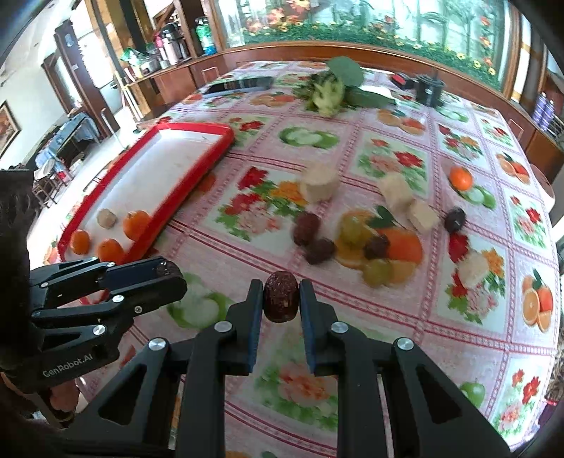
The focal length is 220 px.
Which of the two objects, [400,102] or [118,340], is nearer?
[118,340]

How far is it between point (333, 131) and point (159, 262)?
27.1cm

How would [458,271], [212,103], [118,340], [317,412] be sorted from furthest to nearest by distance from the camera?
[212,103], [458,271], [317,412], [118,340]

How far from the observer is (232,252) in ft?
0.652

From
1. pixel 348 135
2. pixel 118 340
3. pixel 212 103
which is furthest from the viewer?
pixel 212 103

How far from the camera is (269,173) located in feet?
0.812

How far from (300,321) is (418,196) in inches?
7.14

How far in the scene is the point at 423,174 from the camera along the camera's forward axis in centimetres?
21.9

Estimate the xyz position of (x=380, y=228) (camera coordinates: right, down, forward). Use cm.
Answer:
(9.6, -0.3, 19.1)

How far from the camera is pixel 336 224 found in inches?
7.88

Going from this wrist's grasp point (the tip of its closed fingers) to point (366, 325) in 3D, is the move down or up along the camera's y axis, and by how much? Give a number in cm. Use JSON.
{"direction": "down", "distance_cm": 3.6}

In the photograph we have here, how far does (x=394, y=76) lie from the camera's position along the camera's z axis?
0.357 m

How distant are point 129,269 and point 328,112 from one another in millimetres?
314

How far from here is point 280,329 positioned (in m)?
0.156

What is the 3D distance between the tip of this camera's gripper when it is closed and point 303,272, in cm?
5.3

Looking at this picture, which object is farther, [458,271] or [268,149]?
[268,149]

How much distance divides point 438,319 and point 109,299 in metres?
0.238

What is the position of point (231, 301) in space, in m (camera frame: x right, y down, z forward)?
(-0.040, 0.058, 0.174)

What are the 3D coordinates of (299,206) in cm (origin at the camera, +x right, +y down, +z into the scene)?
(2.0, -2.6, 21.6)

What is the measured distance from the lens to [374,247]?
16.8 centimetres

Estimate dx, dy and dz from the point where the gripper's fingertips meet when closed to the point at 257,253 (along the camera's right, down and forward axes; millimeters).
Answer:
(-21, -17, 65)

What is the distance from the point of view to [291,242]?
196 millimetres

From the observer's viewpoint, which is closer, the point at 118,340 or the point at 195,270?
the point at 118,340

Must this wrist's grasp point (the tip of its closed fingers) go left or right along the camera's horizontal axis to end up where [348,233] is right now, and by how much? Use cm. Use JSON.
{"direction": "right", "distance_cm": 5.7}

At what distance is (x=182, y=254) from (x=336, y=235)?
15.2cm

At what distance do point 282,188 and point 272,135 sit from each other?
111mm

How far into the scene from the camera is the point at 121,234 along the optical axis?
22.9 centimetres
